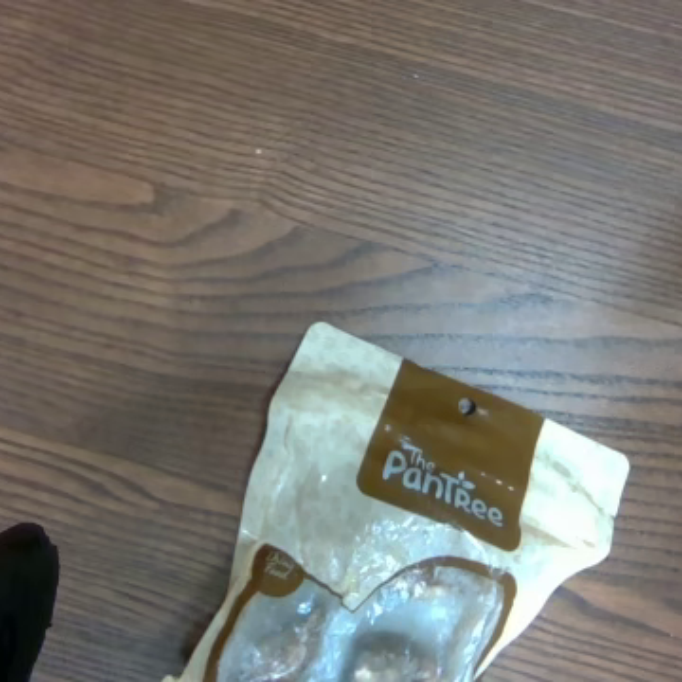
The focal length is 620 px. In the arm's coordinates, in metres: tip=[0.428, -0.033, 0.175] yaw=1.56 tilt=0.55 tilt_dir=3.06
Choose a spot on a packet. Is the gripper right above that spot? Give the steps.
Packet: at (432, 501)
Spot straight below the gripper: (353, 454)
Error right in the picture ≈ 0.034 m
Error up in the picture ≈ -0.020 m
Picture right, in the arm's axes = (cos(yaw), sin(yaw)) = (cos(1.56), sin(1.56)) = (0.011, 1.000)
Picture up, in the arm's axes = (-sin(yaw), cos(yaw)) = (-1.000, 0.011)
Move = error right × picture right + error up × picture up = 0.034 × (0.011, 1.000) + (-0.020) × (-1.000, 0.011) = (0.020, 0.034) m
Target = tip + move = (0.428, -0.033) + (0.020, 0.034) = (0.448, 0.001) m
Distance to move = √(0.020² + 0.034²) = 0.039 m
Lined up (within 0.02 m)? 0.039 ≥ 0.02, so no
